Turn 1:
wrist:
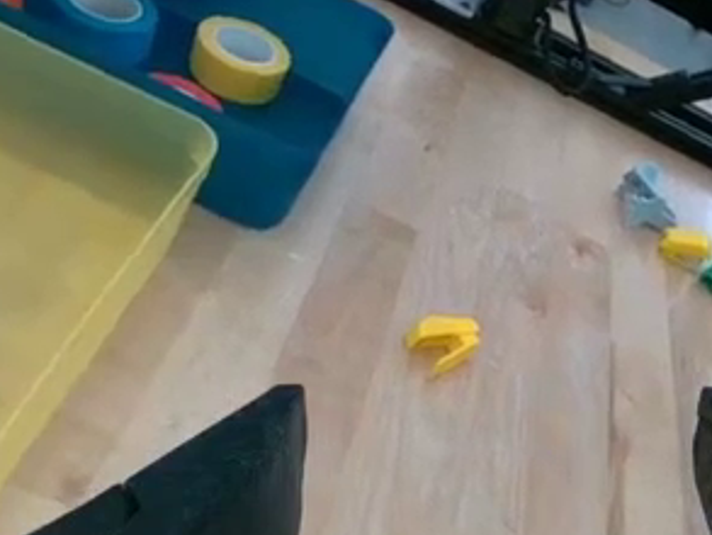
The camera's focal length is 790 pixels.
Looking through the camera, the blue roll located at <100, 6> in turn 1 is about 49.4 centimetres away.
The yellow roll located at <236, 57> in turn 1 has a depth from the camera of 50.3 centimetres.
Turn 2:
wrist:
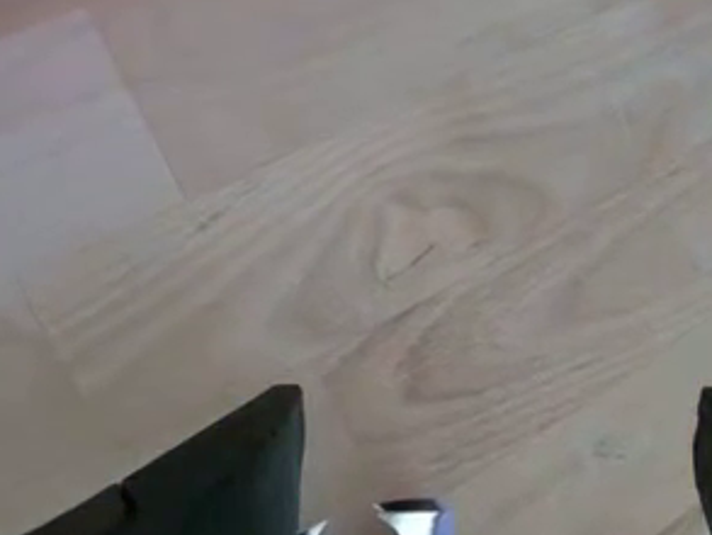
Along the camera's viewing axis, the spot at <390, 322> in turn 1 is 43.4 centimetres out.
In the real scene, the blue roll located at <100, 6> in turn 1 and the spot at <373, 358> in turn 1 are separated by 27.7 centimetres, point to point.
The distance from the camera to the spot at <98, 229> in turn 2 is 17.8 centimetres.
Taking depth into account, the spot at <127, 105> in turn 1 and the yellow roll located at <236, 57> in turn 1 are 13.4 centimetres apart.
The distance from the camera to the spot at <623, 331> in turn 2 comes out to 21.8 centimetres.
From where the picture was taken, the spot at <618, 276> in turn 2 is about 21.7 centimetres away.
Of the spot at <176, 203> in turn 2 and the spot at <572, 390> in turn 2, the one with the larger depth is the spot at <572, 390> in turn 2.
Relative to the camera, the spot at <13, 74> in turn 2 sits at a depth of 17.3 centimetres.
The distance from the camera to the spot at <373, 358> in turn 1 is 41.2 centimetres.
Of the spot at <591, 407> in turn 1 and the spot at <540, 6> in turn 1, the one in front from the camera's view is the spot at <591, 407> in turn 1.
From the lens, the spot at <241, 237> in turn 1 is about 43.9 centimetres away.
